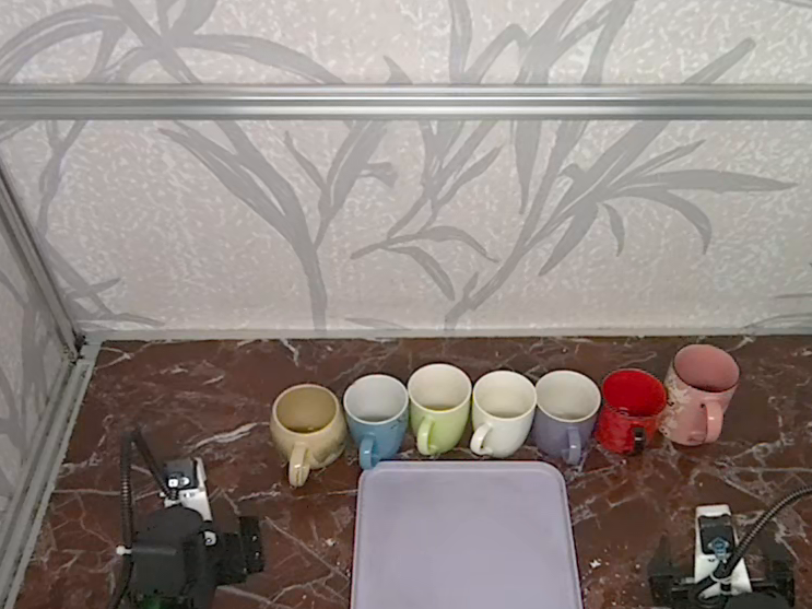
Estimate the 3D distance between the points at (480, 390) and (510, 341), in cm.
22.5
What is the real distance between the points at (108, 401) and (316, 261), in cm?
36.2
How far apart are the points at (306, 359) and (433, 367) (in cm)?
24.4
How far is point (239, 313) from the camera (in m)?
1.253
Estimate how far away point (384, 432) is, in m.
1.019
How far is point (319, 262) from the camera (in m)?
1.184
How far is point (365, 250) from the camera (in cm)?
116.9
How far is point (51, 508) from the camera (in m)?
1.046
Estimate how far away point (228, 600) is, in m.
0.966
